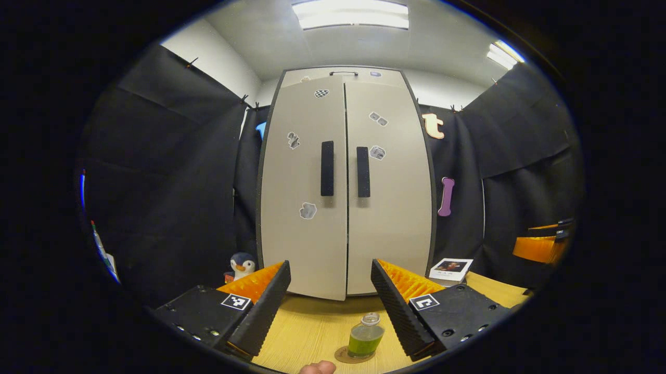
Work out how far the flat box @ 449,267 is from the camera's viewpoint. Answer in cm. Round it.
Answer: about 52 centimeters
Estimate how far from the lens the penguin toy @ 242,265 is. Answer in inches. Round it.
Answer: about 21 inches
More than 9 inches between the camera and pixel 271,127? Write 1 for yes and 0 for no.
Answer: 1
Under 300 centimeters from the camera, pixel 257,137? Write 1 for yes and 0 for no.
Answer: 1
